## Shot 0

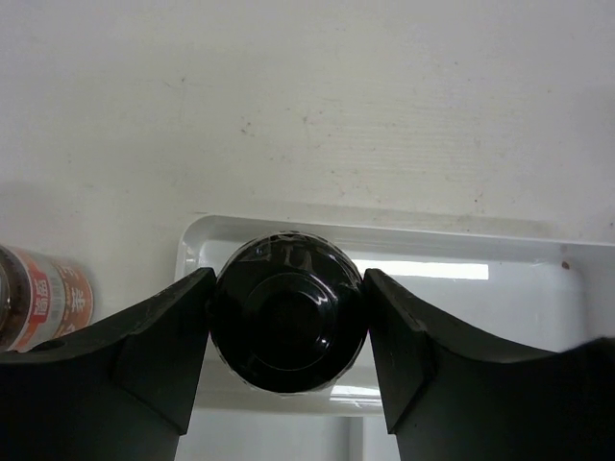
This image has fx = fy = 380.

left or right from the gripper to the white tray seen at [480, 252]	right
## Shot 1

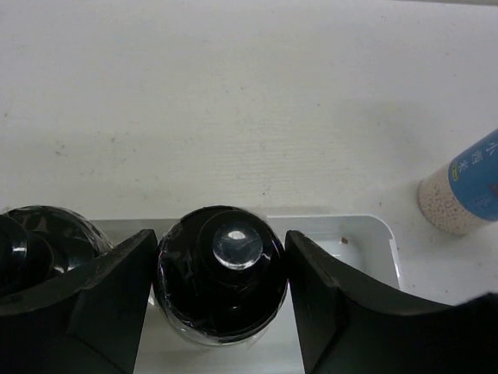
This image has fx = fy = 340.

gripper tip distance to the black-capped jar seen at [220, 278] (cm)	4
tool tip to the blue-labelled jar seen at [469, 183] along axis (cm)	8
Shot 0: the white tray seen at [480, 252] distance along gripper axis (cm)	7
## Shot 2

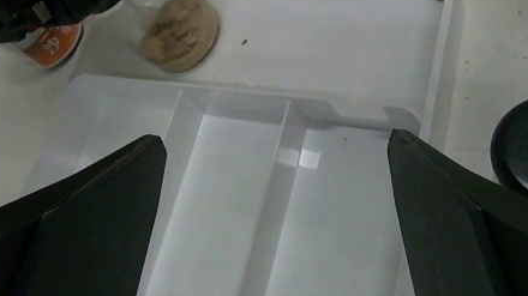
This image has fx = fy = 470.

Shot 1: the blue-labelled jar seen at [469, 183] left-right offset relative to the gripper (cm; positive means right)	18
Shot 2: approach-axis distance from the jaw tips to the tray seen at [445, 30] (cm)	10
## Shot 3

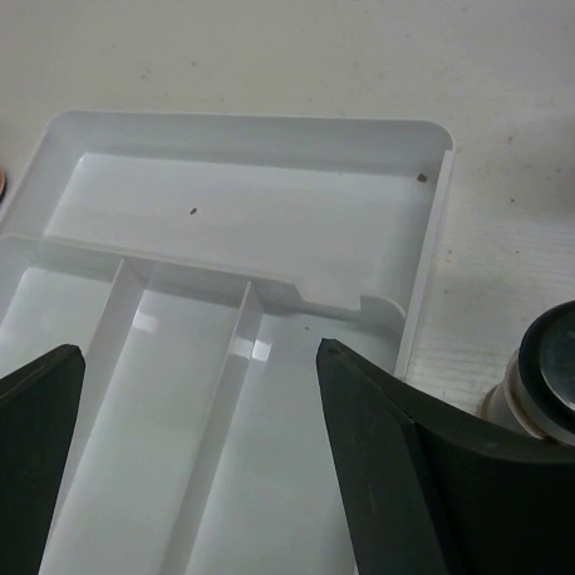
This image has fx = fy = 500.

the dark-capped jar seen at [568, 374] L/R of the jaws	right
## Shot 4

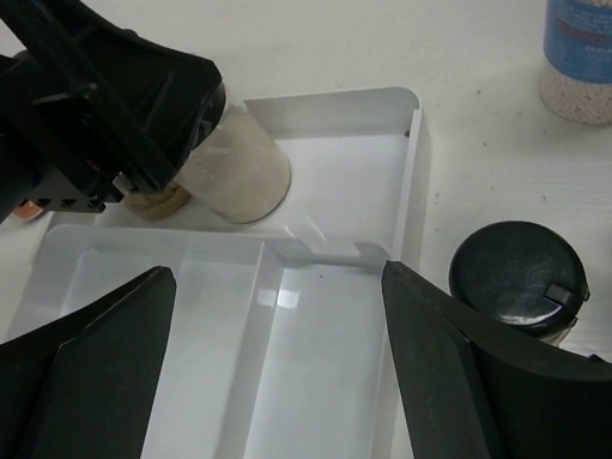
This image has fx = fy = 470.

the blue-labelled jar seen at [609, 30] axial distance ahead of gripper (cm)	11
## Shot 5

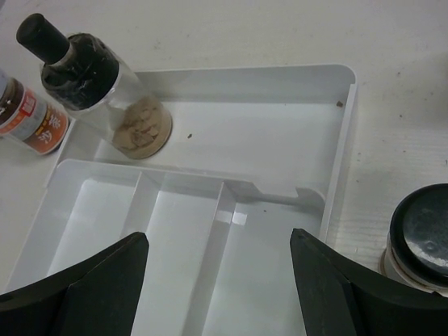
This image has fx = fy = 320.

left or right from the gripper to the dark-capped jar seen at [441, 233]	right
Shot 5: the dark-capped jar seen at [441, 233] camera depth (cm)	12
